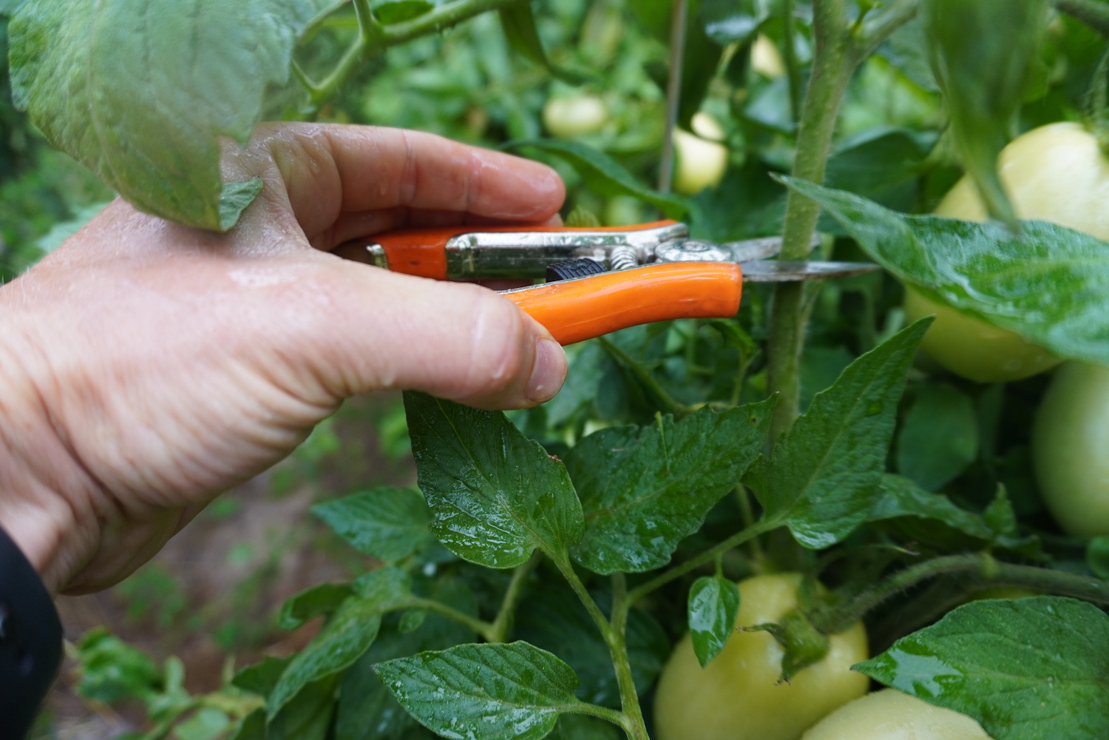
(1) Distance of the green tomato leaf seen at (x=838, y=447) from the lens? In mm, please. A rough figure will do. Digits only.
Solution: 215
